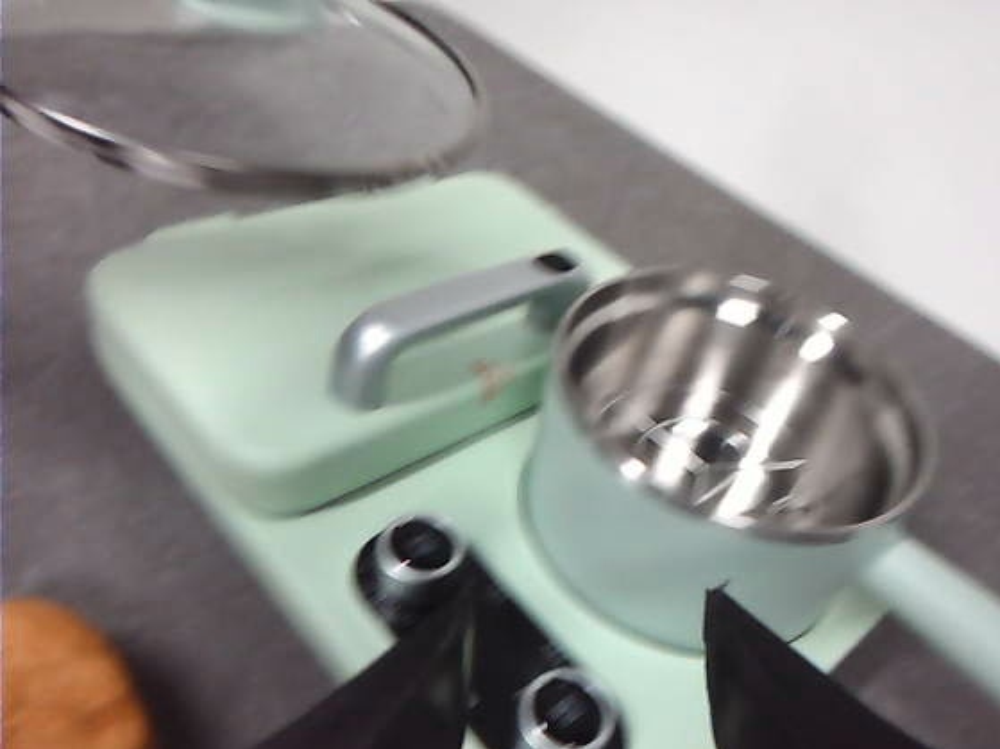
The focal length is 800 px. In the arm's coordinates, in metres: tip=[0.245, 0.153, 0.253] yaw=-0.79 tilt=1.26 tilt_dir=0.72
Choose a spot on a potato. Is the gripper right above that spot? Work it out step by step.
Potato: at (63, 737)
Going straight down, the gripper lands: below the image
Error right in the image ≈ -0.142 m
Error up in the image ≈ 0.065 m
Image right, in the arm's axes = (cos(yaw), sin(yaw)) = (cos(-0.79), sin(-0.79)) = (0.704, -0.710)
Image up, in the arm's axes = (-sin(yaw), cos(yaw)) = (0.710, 0.704)
Move = error right × image right + error up × image up = -0.142 × (0.704, -0.710) + 0.065 × (0.710, 0.704) = (-0.054, 0.147) m
Target = tip + move = (0.245, 0.153) + (-0.054, 0.147) = (0.191, 0.300) m
Distance to move = √((-0.054)² + 0.147²) = 0.157 m
Lined up (within 0.02 m)? 0.157 ≥ 0.02, so no
